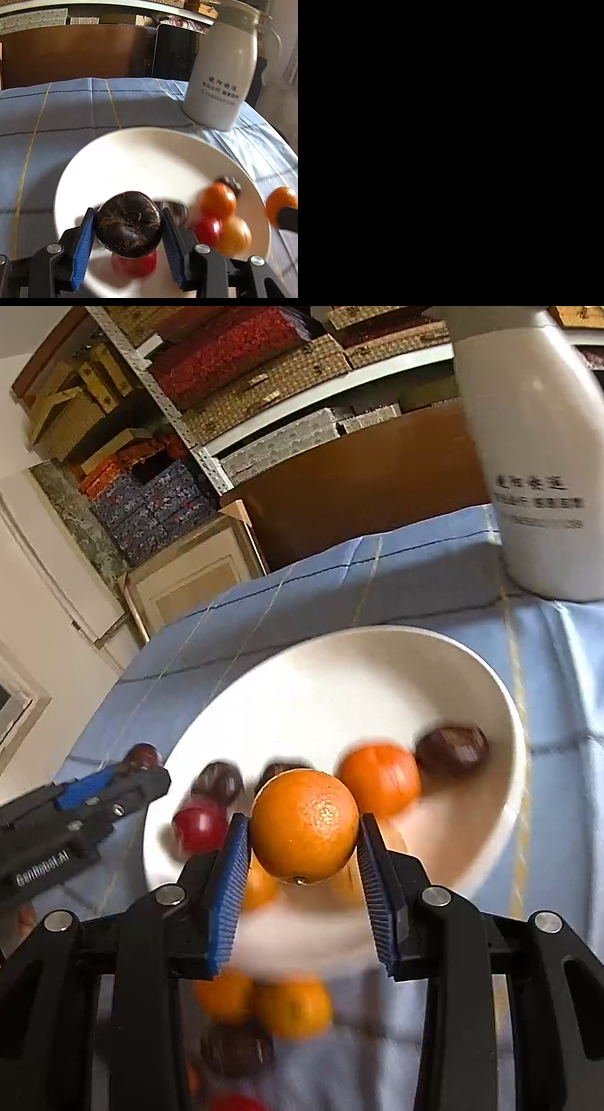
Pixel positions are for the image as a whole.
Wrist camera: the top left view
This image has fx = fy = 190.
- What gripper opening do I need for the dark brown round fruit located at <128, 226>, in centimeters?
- 4 cm or so.
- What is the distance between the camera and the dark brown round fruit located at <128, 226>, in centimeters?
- Maybe 11 cm.
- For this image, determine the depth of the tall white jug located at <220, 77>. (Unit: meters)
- That's 0.31 m.
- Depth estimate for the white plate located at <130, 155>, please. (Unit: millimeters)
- Depth: 270 mm.
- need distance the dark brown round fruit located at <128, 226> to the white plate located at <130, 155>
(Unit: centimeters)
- approx 17 cm
